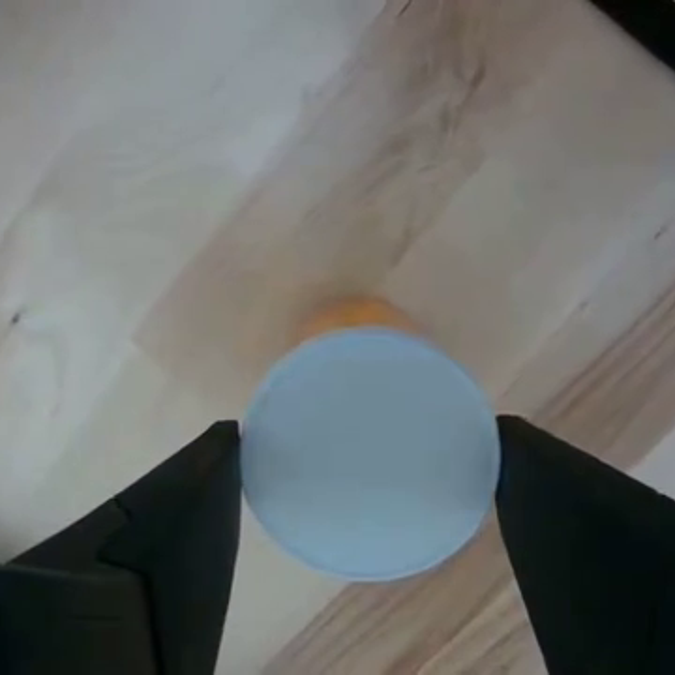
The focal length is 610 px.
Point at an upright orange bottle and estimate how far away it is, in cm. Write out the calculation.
Pixel: (370, 452)
Opposite edges: (264, 377), (482, 522)
Size in the image = sqrt((482 - 264)^2 + (522 - 377)^2) = 262 px
Actual size: about 4.6 cm
Depth = focal length * actual size / size in the image = 610 * 4.6 / 262 = 10.7 cm
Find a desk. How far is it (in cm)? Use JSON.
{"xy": [38, 244], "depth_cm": 16.8}
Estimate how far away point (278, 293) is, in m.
0.166
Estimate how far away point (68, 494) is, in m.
0.183
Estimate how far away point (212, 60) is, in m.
0.155
